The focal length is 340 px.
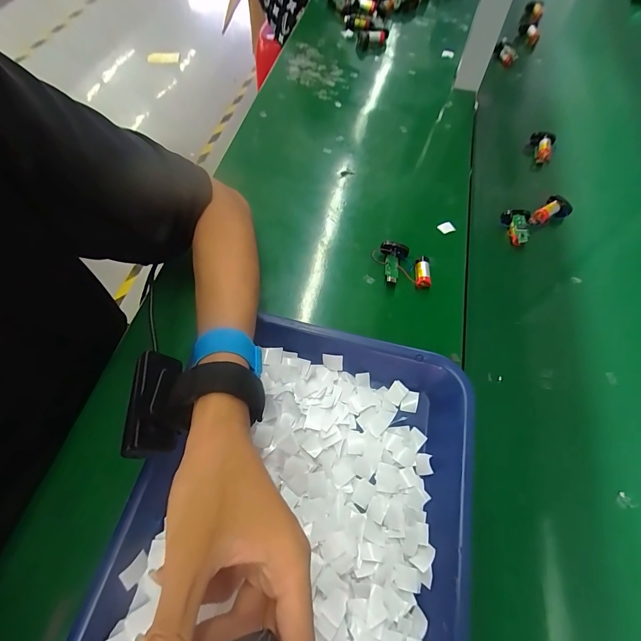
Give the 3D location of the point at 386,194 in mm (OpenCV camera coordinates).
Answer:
(90, -172, 468)

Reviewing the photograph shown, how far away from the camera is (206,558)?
16.6 centimetres

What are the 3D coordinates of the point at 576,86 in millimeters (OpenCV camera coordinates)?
(478, -437, 639)

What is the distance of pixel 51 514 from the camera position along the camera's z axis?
29.3cm

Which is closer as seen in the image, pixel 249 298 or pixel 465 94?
pixel 249 298

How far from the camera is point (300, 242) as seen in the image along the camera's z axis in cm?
41.3

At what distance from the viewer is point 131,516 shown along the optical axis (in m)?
0.244

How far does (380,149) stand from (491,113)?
23.9 centimetres

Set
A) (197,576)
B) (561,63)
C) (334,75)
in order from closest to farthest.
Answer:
1. (197,576)
2. (334,75)
3. (561,63)

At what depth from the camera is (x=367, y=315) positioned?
1.246 feet

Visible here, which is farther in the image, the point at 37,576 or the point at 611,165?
the point at 611,165

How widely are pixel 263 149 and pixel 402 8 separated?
1.671 ft

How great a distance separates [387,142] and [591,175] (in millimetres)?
389

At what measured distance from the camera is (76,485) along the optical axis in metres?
0.307

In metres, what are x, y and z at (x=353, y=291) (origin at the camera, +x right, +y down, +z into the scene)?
(0.038, -0.033, 0.393)

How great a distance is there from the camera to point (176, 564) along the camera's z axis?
0.163m

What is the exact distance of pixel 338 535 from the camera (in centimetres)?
26.7

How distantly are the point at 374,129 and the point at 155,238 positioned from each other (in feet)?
1.271

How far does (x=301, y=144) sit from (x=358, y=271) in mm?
235

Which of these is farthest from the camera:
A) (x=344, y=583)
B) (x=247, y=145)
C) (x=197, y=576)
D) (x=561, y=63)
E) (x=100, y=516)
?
(x=561, y=63)

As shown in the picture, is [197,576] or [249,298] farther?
[249,298]

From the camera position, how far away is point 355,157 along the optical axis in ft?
1.620

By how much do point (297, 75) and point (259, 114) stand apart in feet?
0.377
